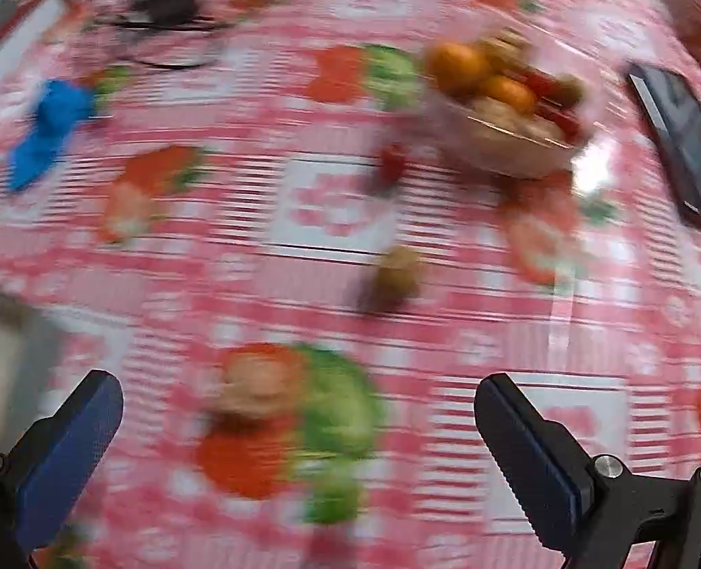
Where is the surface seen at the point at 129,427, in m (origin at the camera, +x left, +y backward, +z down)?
(0.105, -0.179, 0.073)

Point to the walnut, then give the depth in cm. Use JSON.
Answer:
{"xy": [247, 390], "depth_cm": 16.3}

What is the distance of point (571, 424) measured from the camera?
167 mm

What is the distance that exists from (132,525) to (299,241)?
0.549 feet

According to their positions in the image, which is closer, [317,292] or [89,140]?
[317,292]

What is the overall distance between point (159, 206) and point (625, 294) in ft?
0.891

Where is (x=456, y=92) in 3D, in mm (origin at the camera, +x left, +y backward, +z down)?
(-62, -216, -106)

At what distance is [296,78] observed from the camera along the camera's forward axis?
0.279 m

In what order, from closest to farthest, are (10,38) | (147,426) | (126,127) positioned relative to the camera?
(147,426) → (126,127) → (10,38)

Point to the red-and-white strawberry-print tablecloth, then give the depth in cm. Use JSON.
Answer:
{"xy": [291, 263], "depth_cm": 21.3}

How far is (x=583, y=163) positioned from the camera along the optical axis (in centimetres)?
22.8

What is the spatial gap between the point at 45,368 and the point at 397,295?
0.190 m

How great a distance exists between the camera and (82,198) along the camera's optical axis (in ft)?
0.811

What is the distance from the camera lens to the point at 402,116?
254 mm

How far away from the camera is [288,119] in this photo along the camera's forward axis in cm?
25.9

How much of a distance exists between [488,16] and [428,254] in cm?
16.6

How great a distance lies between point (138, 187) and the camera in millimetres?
245

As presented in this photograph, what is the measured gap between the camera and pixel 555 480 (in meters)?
0.071

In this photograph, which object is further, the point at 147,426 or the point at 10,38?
the point at 10,38
